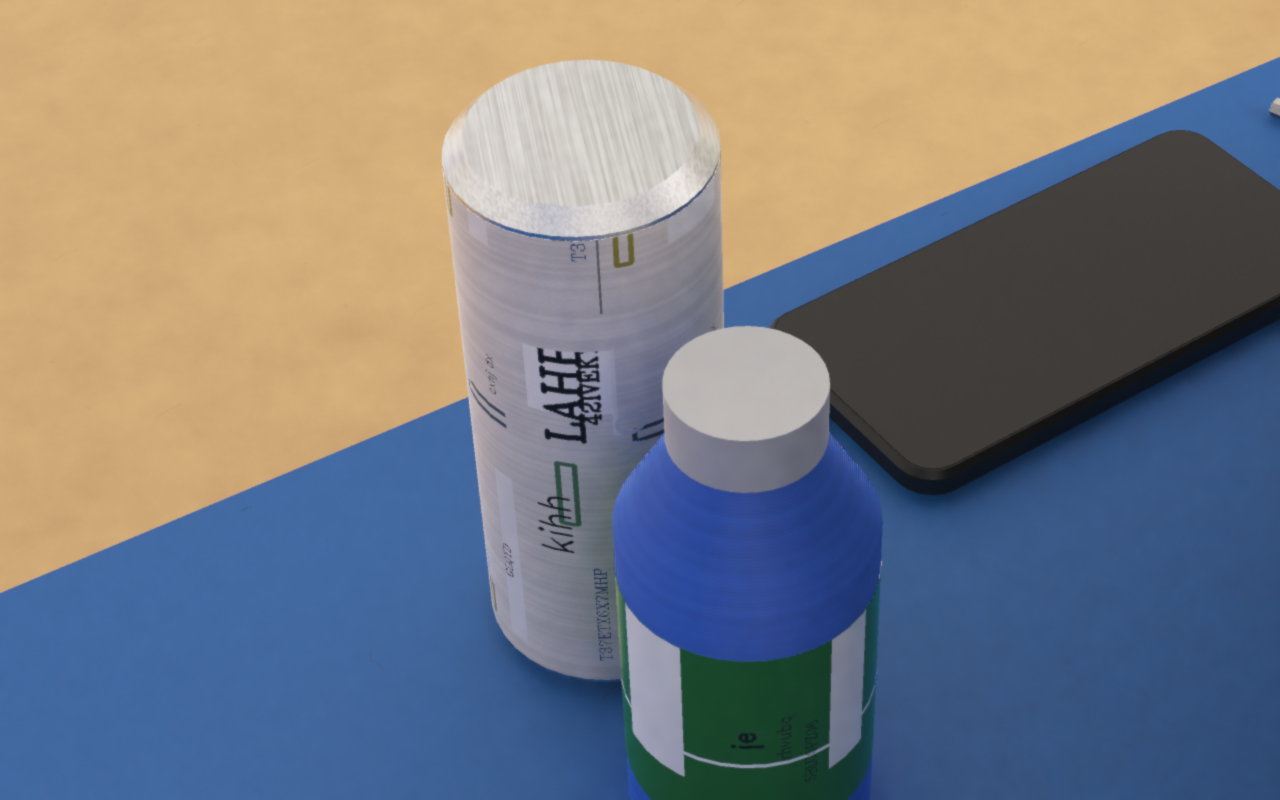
The range from the camera to the bottle seen at (748, 584) is four hundred fifty-three millimetres.
From the lens, point (902, 184) is about one thousand six hundred sixty-two millimetres away.
By my estimate, the can seen at (575, 323) is four hundred seventy-two millimetres from the camera.
A string stretched from the phone seen at (1048, 310) to the bottle seen at (748, 584) would measure one hundred ninety-four millimetres.
Measured from the camera, point (804, 398) is four hundred forty-five millimetres away.
